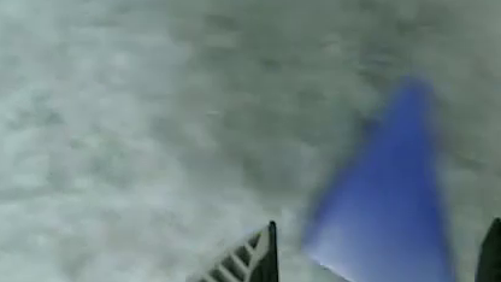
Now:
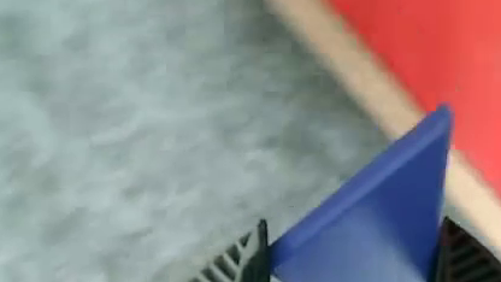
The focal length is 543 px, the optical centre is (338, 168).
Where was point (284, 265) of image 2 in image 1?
moved
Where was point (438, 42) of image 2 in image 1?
out of view
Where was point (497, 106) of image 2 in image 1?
out of view
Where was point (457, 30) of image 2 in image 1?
out of view
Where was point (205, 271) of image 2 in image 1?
on the gripper
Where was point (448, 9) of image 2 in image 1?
out of view
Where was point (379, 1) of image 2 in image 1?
out of view
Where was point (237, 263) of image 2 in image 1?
on the gripper
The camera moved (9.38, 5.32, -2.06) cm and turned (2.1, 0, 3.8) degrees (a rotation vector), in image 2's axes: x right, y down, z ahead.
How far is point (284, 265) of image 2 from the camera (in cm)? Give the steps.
In image 1: it moved, so can't triangulate
Depth by eye ~ 11.4 cm
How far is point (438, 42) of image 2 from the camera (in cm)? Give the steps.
In image 1: out of view, so can't triangulate
Depth by eye ~ 14.5 cm
